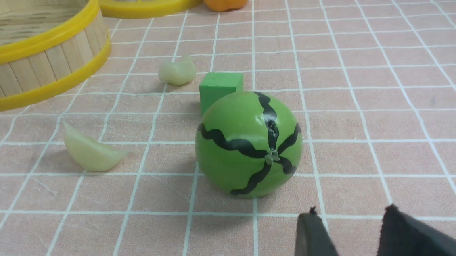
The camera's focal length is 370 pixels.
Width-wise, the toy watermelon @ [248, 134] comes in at 7.0 cm.
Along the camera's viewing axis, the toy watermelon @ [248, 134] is 23.0 cm out.
